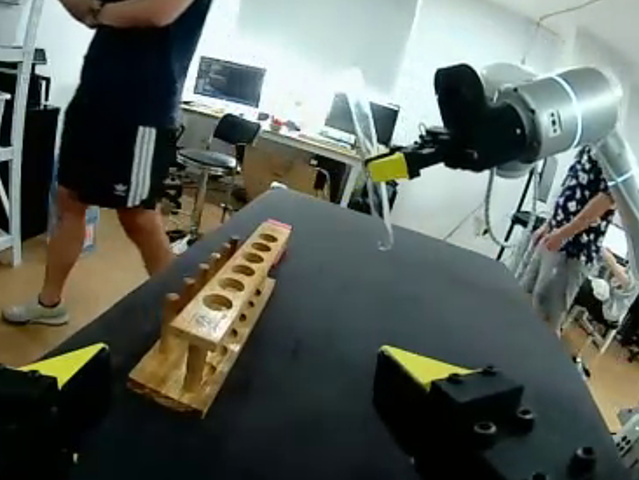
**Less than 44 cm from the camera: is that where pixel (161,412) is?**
Yes.

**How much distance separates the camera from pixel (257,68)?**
262.6 cm.

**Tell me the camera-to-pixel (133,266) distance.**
171.3 cm.

